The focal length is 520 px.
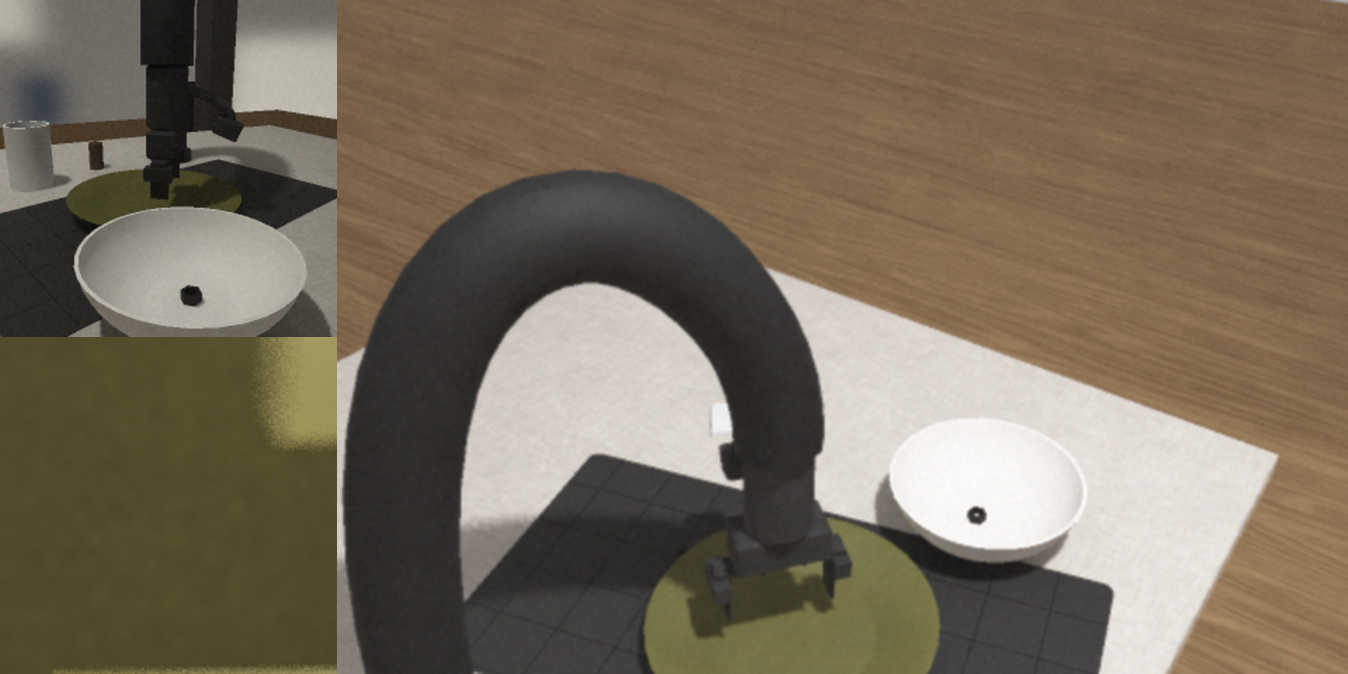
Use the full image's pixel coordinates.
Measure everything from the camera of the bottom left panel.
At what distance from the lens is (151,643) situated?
0.368 ft

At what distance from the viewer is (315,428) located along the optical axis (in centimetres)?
9.3

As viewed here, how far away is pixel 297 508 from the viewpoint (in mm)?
100

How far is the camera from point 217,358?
0.284 feet

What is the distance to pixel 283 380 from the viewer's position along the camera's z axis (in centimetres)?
8.8

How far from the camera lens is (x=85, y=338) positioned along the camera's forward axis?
84 mm

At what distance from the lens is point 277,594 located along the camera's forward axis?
0.11 metres

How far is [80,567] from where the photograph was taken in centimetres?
10.8

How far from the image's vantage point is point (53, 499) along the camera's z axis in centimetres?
10.0
